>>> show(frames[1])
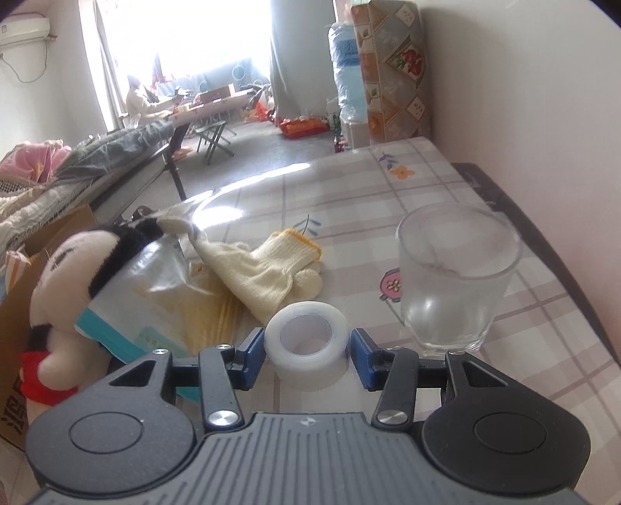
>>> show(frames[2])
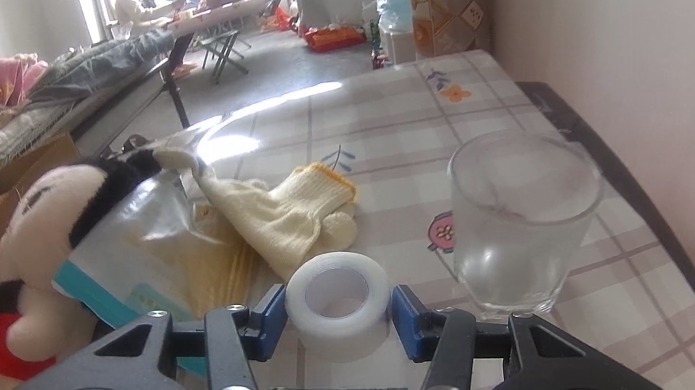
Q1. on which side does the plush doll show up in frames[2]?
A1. left

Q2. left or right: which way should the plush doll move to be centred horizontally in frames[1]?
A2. right

